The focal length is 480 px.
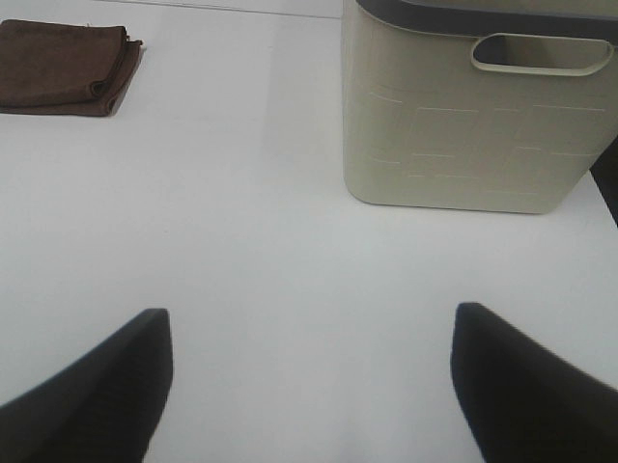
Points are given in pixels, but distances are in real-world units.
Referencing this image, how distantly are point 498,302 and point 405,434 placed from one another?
14.1cm

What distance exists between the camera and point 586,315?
40.7 cm

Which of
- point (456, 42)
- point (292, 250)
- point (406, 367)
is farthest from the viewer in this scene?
point (292, 250)

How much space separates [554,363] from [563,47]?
36.3 centimetres

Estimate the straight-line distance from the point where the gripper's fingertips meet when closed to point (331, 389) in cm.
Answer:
25.5

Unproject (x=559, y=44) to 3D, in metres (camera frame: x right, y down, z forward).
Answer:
(0.197, -0.134, 0.384)

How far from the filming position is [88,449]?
77mm

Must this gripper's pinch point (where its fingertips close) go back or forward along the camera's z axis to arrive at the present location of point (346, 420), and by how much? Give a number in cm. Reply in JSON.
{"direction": "forward", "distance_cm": 22.2}

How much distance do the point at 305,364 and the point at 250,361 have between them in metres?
0.042

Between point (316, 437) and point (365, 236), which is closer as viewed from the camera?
point (316, 437)

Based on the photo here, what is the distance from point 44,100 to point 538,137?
0.487m

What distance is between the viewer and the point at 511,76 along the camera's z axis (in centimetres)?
34.3

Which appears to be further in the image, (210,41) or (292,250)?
(210,41)

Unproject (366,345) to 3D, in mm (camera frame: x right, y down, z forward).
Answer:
(45, 103, 379)

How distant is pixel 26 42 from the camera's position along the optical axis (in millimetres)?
583

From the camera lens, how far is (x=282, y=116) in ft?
1.798

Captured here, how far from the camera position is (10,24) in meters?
0.598

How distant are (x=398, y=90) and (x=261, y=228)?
0.574ft

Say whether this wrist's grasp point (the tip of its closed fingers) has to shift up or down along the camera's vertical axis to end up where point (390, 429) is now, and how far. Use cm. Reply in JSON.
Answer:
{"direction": "down", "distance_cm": 11.9}

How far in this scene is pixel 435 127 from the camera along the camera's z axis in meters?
0.385

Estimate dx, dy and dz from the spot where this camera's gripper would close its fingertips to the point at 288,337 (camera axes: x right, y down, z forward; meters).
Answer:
(-0.017, 0.065, 0.259)

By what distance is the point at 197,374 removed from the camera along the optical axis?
0.357 meters

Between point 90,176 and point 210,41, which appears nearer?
point 90,176

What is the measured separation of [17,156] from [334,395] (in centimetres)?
38.6

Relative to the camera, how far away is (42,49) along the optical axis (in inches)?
22.73

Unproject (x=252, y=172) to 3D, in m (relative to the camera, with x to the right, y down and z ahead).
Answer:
(-0.058, -0.044, 0.491)

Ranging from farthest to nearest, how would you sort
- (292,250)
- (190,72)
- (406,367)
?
1. (190,72)
2. (292,250)
3. (406,367)
